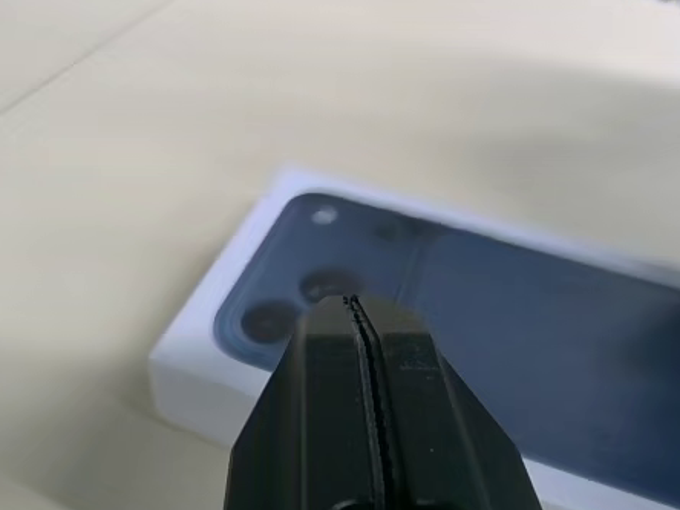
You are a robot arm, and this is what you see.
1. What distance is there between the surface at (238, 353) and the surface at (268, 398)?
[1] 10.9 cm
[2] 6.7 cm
2
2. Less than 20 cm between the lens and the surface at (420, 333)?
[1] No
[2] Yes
2
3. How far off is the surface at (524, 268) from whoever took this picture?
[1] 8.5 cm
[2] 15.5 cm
2
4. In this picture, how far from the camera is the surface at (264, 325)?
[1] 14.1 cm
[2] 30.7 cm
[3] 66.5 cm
1
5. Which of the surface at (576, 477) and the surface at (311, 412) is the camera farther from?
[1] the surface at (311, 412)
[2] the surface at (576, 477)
2
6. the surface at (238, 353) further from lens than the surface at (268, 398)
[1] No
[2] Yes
2
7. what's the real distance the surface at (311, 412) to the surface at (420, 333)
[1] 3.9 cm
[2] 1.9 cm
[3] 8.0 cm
2
